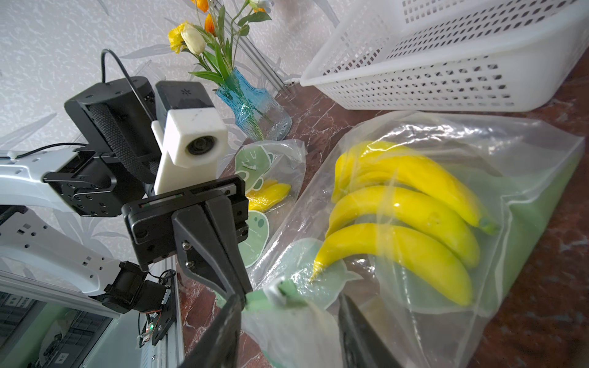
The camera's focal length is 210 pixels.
Distance of the surface at (336, 36) relative to the surface at (256, 166)? Roughly is fine.
approx. 29 centimetres

If I'm looking through this camera, how far away is the surface at (93, 284)? Roughly is fine.
approx. 41 centimetres

What's the camera's distance to the surface at (518, 70)? Roughly is fine.
approx. 16 centimetres

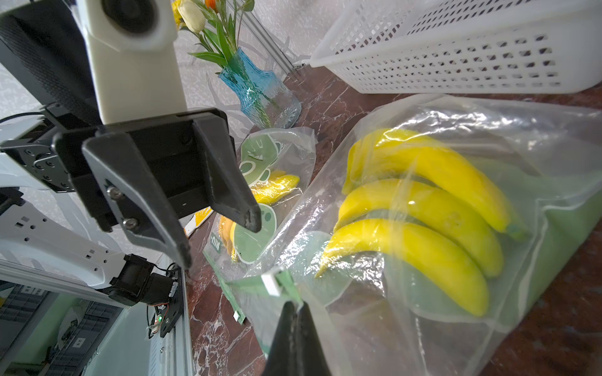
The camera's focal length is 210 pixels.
Distance of the surface at (345, 246) relative to the surface at (433, 17)? Roughly is fine.
approx. 39 centimetres

If I'm looking through this camera, how far away is the surface at (433, 17)? Roughly is fine.
approx. 35 centimetres

What's the camera's distance to the surface at (461, 190)? Roughly is fine.
approx. 15 centimetres

